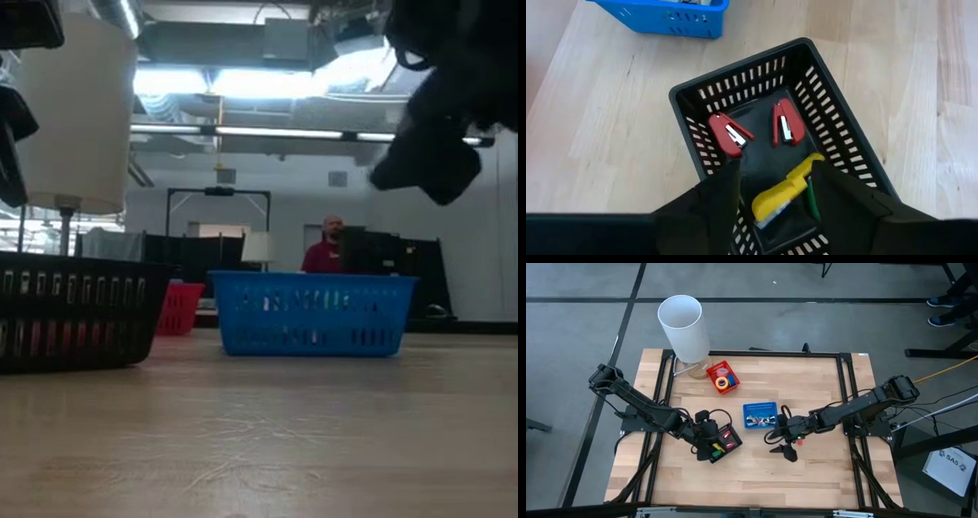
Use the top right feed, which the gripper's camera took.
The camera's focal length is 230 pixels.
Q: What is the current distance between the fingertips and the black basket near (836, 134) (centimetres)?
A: 9.2 centimetres
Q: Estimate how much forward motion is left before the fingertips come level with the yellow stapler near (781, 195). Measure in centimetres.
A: 5.9 centimetres
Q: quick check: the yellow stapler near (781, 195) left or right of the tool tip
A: Right
